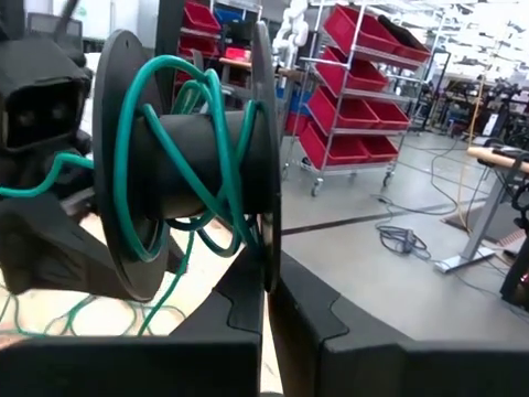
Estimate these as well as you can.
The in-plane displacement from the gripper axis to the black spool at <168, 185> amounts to 3 cm left and 2 cm up.
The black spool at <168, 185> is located 4 cm from the end effector's fingertips.
